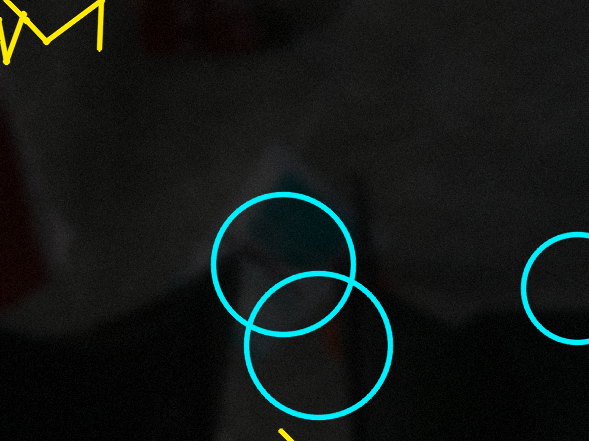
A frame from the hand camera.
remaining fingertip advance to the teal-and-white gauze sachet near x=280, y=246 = 7mm
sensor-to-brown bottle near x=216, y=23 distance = 86mm
